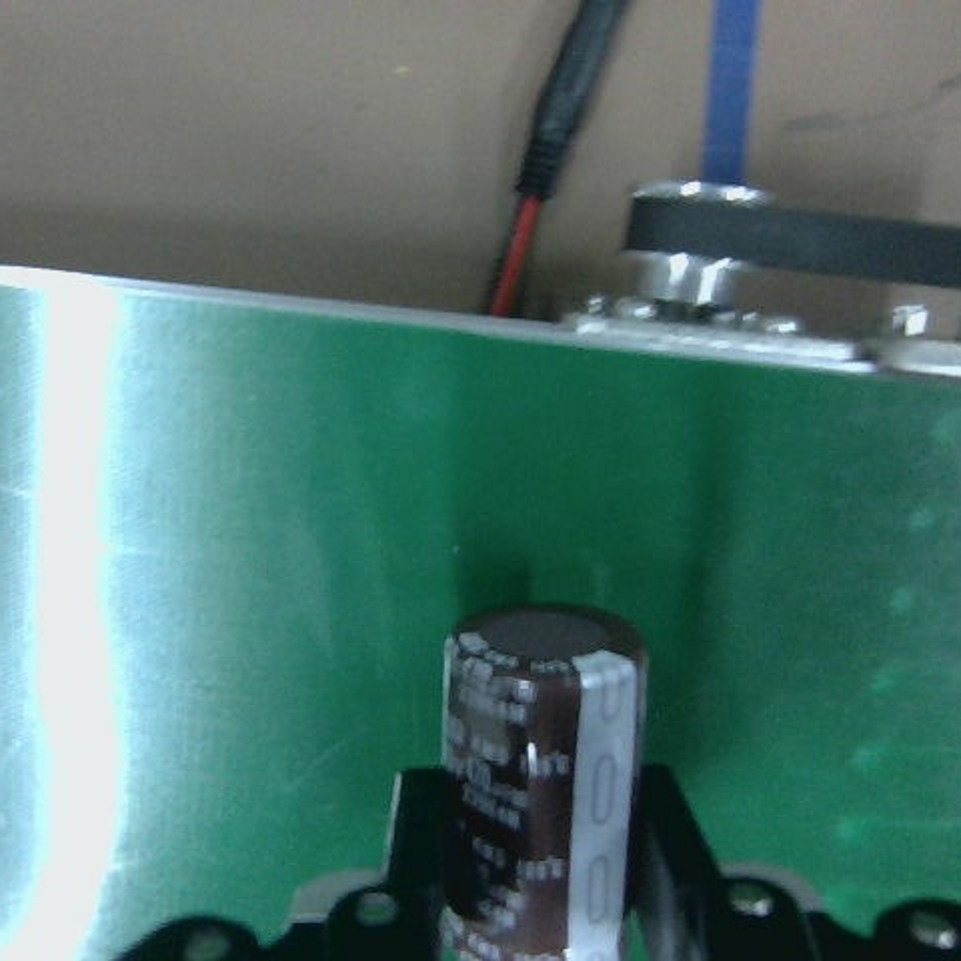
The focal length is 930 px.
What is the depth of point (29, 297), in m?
0.15
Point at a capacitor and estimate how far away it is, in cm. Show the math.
Pixel: (543, 681)
Edges: (448, 783), (635, 785)
Apparent span = √((635 - 448)² + (785 - 783)²) = 187 px
Actual span ≈ 2.8 cm
Distance = focal length · actual span / apparent span = 930 · 2.8 / 187 = 13.9 cm
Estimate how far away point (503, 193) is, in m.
0.21
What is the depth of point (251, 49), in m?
0.21
